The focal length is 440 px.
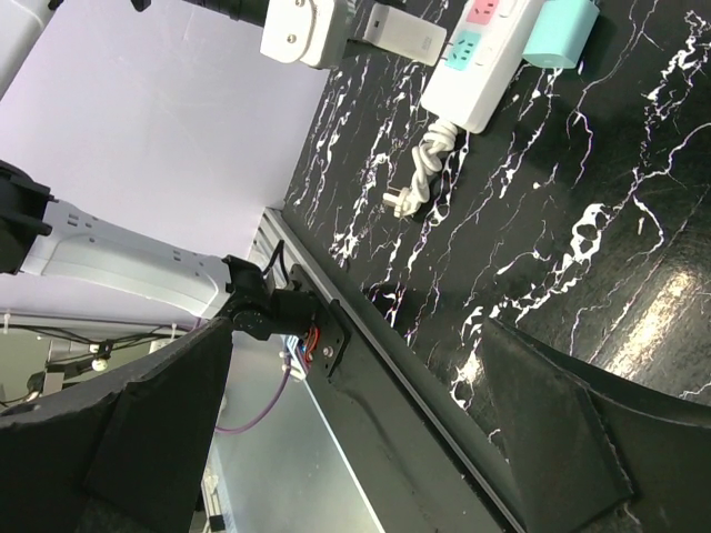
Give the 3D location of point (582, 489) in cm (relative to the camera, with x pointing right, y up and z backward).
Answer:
(4.2, -4.1, -8.1)

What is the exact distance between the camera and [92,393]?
0.272ft

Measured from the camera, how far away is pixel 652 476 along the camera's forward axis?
6.2cm

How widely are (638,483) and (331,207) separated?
58.8cm

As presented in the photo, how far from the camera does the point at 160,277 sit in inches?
18.58

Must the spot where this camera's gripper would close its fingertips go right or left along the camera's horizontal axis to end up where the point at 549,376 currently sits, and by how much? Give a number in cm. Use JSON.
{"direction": "right", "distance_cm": 4.3}

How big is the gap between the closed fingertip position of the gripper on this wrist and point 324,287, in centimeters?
46.1

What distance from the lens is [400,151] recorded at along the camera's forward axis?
20.33 inches

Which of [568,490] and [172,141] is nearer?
[568,490]

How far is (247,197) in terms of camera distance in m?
0.826

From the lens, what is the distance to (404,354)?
1.528ft

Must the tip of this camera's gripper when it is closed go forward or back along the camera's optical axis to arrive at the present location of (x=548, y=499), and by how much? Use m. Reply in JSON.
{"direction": "back", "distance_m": 0.053}

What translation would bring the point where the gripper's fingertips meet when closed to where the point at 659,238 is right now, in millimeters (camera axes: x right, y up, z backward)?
(193, 40, -125)

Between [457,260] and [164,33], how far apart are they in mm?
563

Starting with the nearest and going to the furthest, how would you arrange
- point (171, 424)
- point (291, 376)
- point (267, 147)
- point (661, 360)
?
1. point (171, 424)
2. point (661, 360)
3. point (291, 376)
4. point (267, 147)

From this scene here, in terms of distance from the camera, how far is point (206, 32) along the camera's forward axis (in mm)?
662

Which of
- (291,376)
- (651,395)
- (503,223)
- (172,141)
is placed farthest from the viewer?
(172,141)

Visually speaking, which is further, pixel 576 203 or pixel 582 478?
pixel 576 203

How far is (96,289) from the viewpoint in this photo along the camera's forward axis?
2.545 feet

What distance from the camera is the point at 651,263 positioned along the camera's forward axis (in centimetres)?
27.6

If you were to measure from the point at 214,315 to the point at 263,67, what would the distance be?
0.441 metres

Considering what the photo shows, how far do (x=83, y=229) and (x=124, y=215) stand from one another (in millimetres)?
356

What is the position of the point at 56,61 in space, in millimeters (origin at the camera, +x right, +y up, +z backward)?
(-428, 295, -606)

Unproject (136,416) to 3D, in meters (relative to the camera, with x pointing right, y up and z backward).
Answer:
(-0.044, -0.029, -0.086)

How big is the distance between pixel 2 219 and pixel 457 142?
419 millimetres

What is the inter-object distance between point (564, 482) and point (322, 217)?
0.585 m

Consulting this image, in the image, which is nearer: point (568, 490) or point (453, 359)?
point (568, 490)
